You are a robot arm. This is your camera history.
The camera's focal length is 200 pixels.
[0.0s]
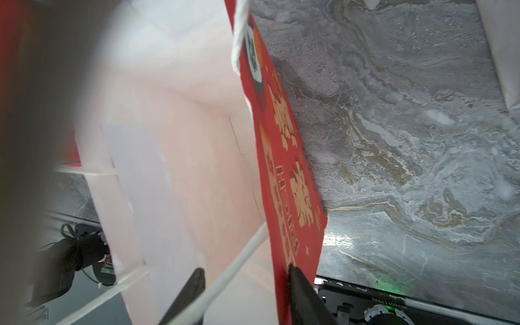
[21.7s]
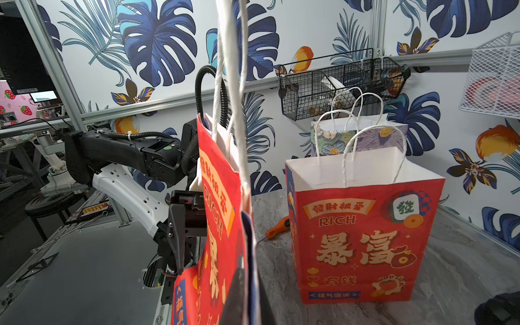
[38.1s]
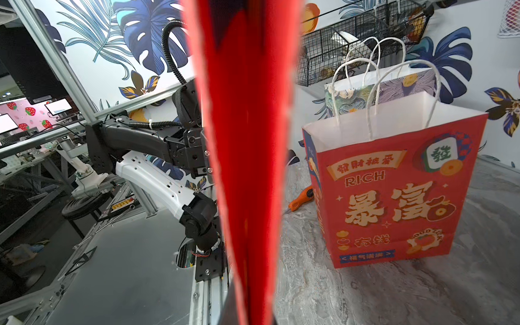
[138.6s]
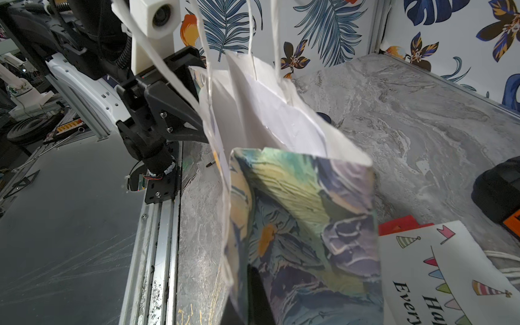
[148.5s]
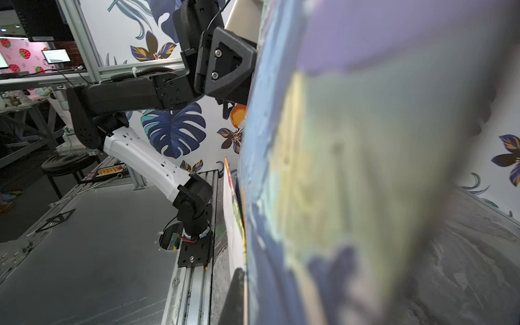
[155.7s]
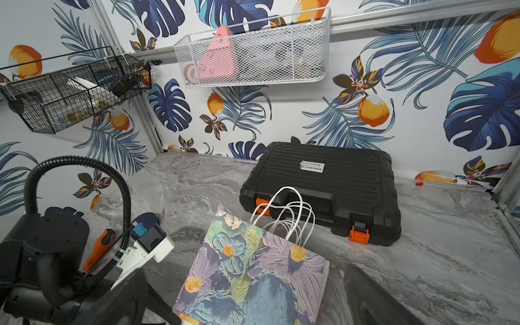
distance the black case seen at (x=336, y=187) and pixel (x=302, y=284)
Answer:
Roughly 10.2 in.
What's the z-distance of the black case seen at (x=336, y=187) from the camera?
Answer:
Roughly 20.8 in.
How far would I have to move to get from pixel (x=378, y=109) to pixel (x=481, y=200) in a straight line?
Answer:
Roughly 12.9 in.
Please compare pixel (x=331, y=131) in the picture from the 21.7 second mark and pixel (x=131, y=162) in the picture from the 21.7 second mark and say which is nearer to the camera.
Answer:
Pixel (x=131, y=162) in the picture from the 21.7 second mark.
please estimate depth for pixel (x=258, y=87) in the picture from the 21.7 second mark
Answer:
Roughly 27.8 in.
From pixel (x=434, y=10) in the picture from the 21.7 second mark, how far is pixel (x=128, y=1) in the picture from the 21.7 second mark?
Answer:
Roughly 32.6 in.
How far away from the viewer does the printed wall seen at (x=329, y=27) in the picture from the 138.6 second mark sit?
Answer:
Roughly 28.4 in.
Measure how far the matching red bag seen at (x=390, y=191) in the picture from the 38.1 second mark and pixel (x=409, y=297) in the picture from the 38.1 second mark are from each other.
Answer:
Roughly 7.2 in.
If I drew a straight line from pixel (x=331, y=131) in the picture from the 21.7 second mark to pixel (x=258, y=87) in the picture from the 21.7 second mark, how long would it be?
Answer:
Roughly 11.9 in.
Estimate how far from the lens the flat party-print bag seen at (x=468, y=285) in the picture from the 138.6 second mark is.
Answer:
Roughly 10.1 in.
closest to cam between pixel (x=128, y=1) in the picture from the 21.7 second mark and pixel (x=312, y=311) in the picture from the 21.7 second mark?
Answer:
Pixel (x=312, y=311) in the picture from the 21.7 second mark.
